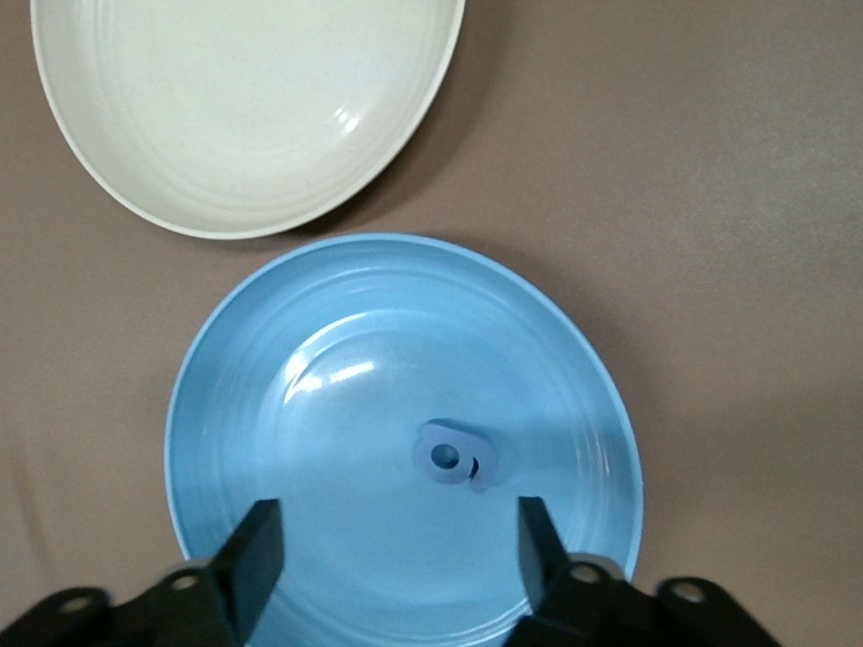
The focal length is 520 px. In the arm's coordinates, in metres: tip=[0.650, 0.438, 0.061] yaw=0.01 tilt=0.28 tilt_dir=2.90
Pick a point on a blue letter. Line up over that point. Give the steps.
Blue letter: pixel (453, 454)
Where the gripper would land: (438, 469)
Error right in the image ~ 0.005 m
Error up in the image ~ 0.005 m
Image right, in the arm's axes = (cos(yaw), sin(yaw)) = (cos(0.01), sin(0.01)) = (1.000, 0.010)
Image up, in the arm's axes = (-sin(yaw), cos(yaw)) = (-0.010, 1.000)
Move = error right * image right + error up * image up = 0.005 * (1.000, 0.010) + 0.005 * (-0.010, 1.000) = (0.005, 0.005) m
Goal = tip + move = (0.650, 0.438) + (0.005, 0.005) = (0.655, 0.443) m
Distance to move = sqrt(0.005**2 + 0.005**2) = 0.007 m
Lined up already (within 0.02 m)? 0.007 < 0.02, so yes
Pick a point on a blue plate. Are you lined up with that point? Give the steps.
Blue plate: pixel (270, 406)
Where the gripper would land: (438, 469)
Error right in the image ~ -0.081 m
Error up in the image ~ 0.021 m
Image right, in the arm's axes = (cos(yaw), sin(yaw)) = (cos(0.01), sin(0.01)) = (1.000, 0.010)
Image up, in the arm's axes = (-sin(yaw), cos(yaw)) = (-0.010, 1.000)
Move = error right * image right + error up * image up = -0.081 * (1.000, 0.010) + 0.021 * (-0.010, 1.000) = (-0.081, 0.020) m
Goal = tip + move = (0.650, 0.438) + (-0.081, 0.020) = (0.569, 0.458) m
Distance to move = sqrt((-0.081)**2 + 0.020**2) = 0.083 m
Lined up (within 0.02 m)? 0.083 >= 0.02, so no
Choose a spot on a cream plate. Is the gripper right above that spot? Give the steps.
Cream plate: pixel (243, 96)
Where the gripper would land: (438, 469)
Error right in the image ~ -0.091 m
Error up in the image ~ 0.161 m
Image right, in the arm's axes = (cos(yaw), sin(yaw)) = (cos(0.01), sin(0.01)) = (1.000, 0.010)
Image up, in the arm's axes = (-sin(yaw), cos(yaw)) = (-0.010, 1.000)
Move = error right * image right + error up * image up = -0.091 * (1.000, 0.010) + 0.161 * (-0.010, 1.000) = (-0.093, 0.160) m
Goal = tip + move = (0.650, 0.438) + (-0.093, 0.160) = (0.557, 0.598) m
Distance to move = sqrt((-0.093)**2 + 0.160**2) = 0.185 m
Lined up (within 0.02 m)? 0.185 >= 0.02, so no
